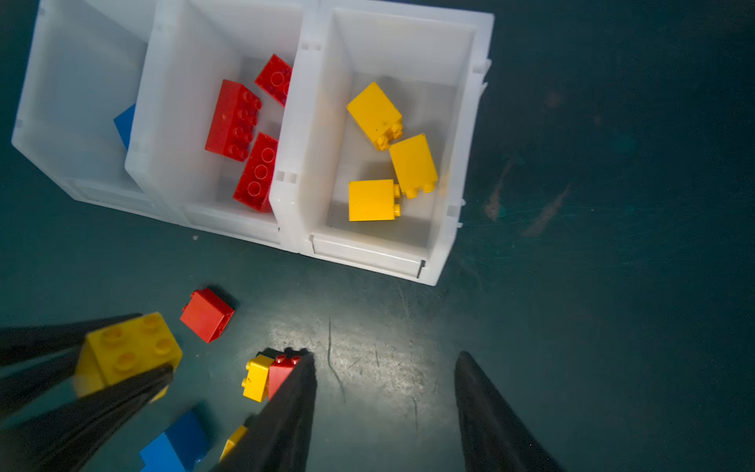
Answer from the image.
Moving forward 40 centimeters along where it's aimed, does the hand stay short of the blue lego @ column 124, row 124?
no

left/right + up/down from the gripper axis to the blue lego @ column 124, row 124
left 24.3 centimeters, up 5.0 centimeters

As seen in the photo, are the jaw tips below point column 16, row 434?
no

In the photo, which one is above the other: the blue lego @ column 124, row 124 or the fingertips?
the blue lego @ column 124, row 124

